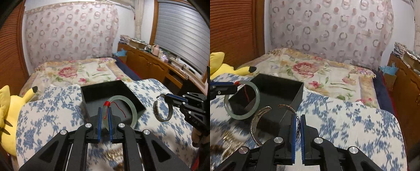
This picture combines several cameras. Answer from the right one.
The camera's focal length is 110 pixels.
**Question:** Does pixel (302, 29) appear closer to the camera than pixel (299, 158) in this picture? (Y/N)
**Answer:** N

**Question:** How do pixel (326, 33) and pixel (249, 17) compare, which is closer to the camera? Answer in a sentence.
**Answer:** Pixel (249, 17) is nearer the lens.

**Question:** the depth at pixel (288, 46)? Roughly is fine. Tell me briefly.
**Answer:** 2.1 m, roughly.

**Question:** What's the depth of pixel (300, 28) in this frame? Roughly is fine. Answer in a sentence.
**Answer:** The camera is 1.9 m from pixel (300, 28).

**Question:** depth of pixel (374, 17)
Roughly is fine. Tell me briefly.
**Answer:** 1.5 m from the camera.

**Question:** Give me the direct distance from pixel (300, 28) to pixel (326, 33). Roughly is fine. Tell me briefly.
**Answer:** Roughly 0.5 m in a straight line.

